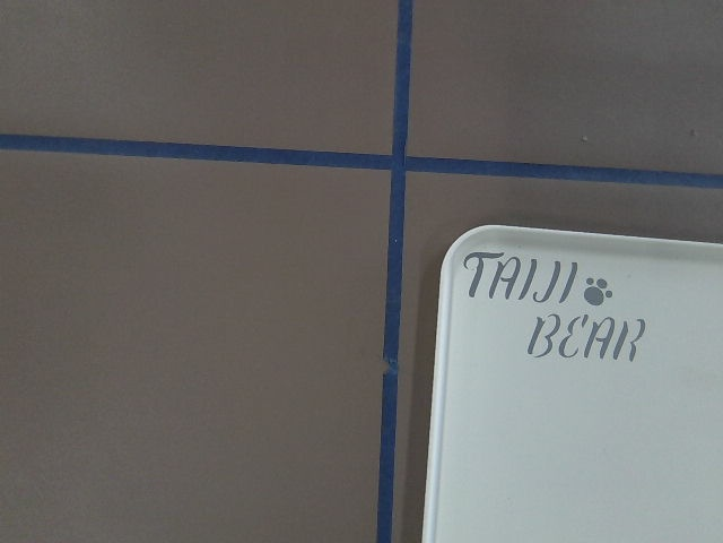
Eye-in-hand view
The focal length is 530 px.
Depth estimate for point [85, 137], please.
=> 341mm
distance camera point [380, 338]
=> 351mm
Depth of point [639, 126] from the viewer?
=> 365mm
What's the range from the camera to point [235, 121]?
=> 347mm
